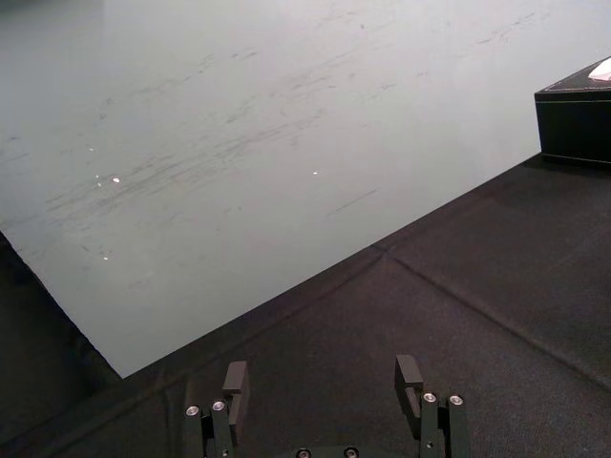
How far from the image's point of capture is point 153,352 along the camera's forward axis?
712 millimetres

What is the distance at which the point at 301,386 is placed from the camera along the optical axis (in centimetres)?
39.0

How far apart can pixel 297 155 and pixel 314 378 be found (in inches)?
16.23

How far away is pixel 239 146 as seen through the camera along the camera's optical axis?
651 mm

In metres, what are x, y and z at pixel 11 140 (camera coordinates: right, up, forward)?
(-0.447, 0.133, 0.564)

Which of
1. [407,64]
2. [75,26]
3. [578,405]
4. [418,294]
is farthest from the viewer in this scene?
[407,64]

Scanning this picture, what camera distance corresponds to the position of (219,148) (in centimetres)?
64.3

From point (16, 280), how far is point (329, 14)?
666 millimetres

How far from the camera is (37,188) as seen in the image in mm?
585

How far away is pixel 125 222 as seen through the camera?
633 mm

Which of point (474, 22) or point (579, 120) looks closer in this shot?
point (579, 120)

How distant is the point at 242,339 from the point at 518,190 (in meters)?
0.433

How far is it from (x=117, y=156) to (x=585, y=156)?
667mm

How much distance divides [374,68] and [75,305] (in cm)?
67.1

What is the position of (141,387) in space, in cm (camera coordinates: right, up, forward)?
(-22.6, -21.5, 50.8)

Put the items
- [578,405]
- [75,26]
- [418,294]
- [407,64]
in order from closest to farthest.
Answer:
[578,405], [418,294], [75,26], [407,64]

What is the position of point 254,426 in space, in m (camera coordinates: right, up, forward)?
(-0.053, -0.192, 0.365)

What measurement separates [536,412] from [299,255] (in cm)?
52.8

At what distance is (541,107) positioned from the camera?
0.507 m

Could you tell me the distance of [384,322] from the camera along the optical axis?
423 mm

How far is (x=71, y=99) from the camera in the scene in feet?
1.862

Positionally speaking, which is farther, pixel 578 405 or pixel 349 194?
pixel 349 194

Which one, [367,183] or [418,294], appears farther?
[367,183]
